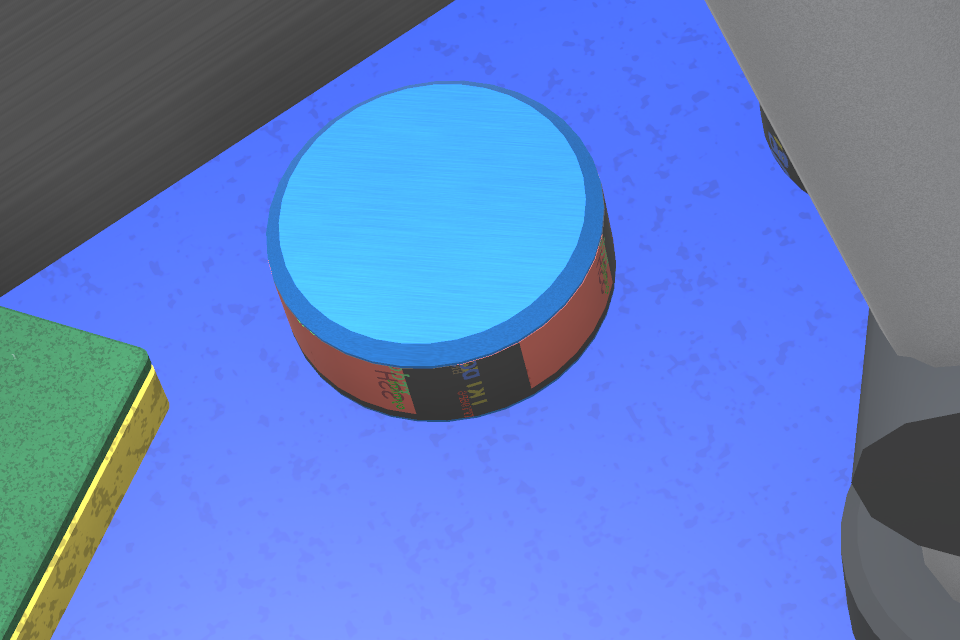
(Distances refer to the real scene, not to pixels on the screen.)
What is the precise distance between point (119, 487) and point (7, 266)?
0.244ft

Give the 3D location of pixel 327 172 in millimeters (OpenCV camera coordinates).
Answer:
(-38, -37, 853)

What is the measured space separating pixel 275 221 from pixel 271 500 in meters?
0.070

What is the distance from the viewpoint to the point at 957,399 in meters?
0.665

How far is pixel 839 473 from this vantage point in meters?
0.826

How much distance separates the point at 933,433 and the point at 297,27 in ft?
0.898

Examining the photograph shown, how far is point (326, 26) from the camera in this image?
2.933 ft

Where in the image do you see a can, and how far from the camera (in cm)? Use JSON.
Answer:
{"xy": [442, 250], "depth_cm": 83.5}

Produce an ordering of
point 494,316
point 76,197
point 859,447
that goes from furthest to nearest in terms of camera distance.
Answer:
point 76,197 > point 494,316 > point 859,447

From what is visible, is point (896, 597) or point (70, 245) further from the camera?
point (70, 245)

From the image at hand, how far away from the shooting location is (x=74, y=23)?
83.4 cm

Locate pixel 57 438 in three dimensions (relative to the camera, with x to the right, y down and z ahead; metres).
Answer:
(-0.103, 0.029, 0.832)

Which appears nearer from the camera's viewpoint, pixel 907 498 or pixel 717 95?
pixel 907 498

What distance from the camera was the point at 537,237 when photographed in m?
0.833

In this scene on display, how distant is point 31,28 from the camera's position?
0.825 m

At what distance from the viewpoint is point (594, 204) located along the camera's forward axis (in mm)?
838

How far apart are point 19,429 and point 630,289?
158 mm

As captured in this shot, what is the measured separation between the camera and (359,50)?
910 mm
